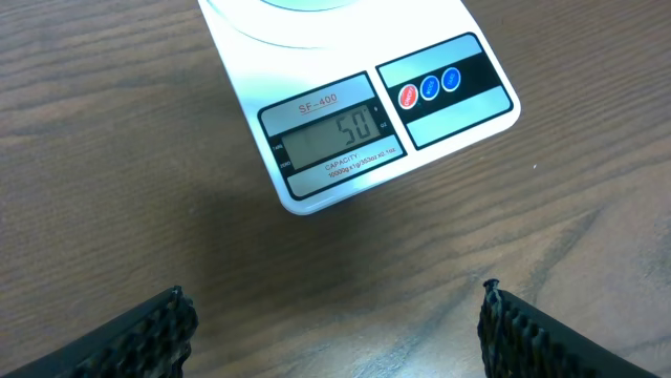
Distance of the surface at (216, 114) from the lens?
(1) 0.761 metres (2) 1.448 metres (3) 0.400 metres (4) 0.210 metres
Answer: 4
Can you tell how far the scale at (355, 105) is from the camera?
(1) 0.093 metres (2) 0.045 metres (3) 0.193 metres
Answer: 3
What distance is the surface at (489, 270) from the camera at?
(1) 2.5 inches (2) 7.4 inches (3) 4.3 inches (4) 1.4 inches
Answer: 2
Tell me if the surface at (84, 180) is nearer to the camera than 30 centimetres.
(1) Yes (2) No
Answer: 1
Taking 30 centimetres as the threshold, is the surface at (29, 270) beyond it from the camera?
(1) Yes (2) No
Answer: 2
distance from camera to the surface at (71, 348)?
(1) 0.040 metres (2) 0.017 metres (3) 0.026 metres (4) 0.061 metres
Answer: 4
